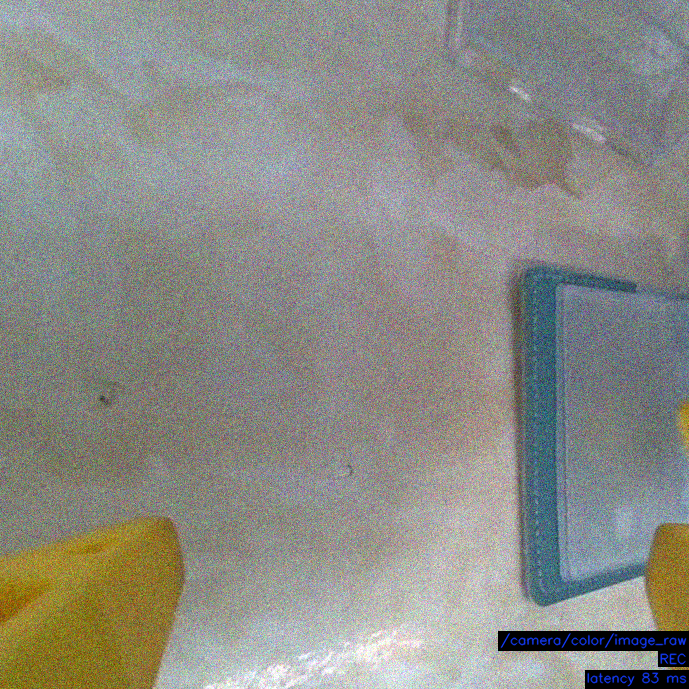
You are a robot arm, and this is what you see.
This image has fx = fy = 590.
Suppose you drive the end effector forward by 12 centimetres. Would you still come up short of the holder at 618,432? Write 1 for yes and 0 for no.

0

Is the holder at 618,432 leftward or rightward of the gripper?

I'd say right.

